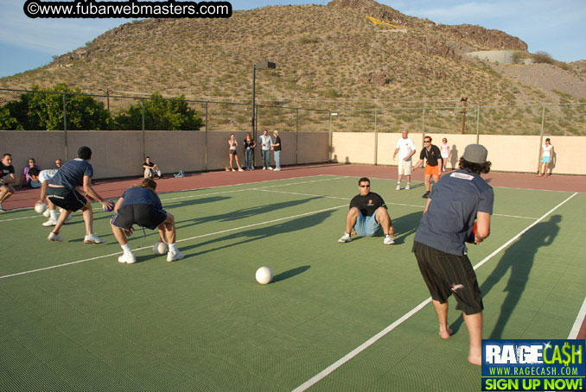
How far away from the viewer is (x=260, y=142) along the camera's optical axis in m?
23.0

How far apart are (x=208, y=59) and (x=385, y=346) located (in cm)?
5446

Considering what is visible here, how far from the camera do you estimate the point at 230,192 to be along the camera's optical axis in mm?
15039

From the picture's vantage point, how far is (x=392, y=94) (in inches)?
1923

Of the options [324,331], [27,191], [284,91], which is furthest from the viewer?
[284,91]

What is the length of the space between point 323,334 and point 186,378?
1457mm

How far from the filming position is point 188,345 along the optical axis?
4340 mm

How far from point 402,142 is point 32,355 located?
41.1ft

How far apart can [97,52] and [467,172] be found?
62002 mm

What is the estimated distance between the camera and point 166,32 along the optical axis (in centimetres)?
6297

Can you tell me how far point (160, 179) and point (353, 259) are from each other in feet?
43.4

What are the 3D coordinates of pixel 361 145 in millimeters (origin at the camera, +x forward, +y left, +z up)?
(28031, -4183, 3078)

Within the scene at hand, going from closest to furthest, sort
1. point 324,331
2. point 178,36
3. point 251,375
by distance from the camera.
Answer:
1. point 251,375
2. point 324,331
3. point 178,36

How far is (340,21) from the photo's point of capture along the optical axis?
70.2 metres

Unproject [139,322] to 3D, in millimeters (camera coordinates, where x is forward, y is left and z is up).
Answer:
(4883, 1627, -1343)

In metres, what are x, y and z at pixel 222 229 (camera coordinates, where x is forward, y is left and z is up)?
(9.52, 1.46, -0.69)

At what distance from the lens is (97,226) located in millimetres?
9812

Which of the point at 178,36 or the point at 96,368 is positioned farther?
the point at 178,36

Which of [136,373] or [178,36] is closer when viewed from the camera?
[136,373]

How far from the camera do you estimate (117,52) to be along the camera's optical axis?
186 feet

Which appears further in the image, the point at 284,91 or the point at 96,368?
the point at 284,91

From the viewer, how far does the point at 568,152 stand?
851 inches

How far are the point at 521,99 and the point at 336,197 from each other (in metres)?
44.8
